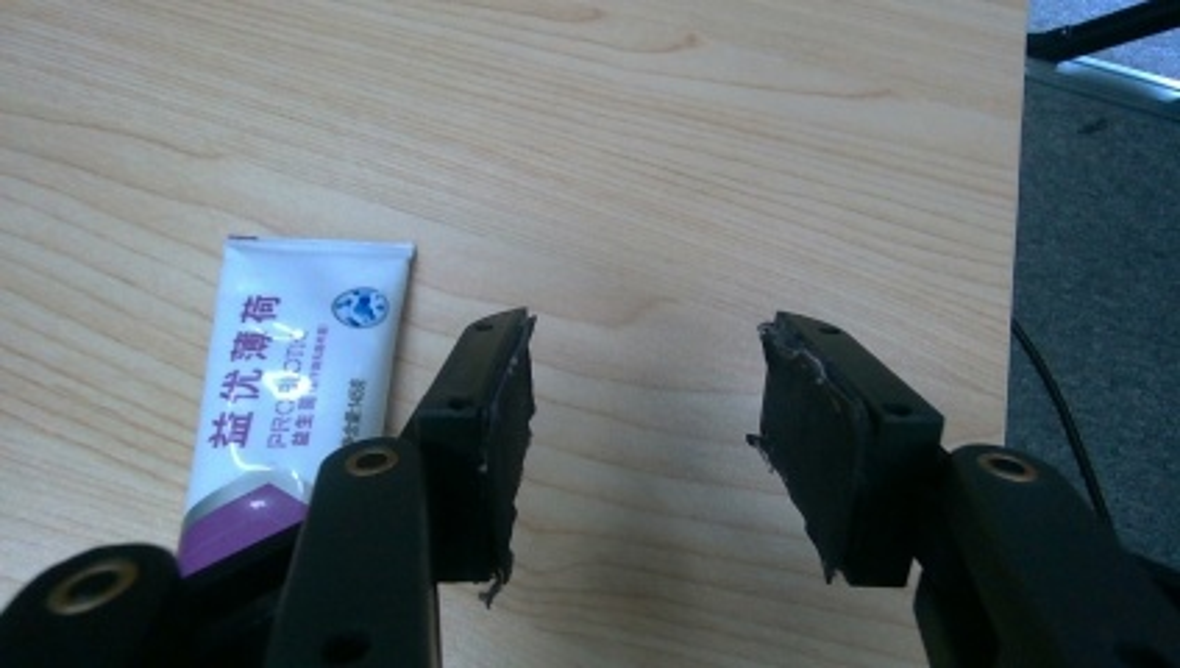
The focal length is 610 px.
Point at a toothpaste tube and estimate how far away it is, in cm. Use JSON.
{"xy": [313, 290], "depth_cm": 14.6}
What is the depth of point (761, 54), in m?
0.198
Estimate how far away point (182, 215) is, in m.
0.165
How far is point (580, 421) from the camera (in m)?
0.148
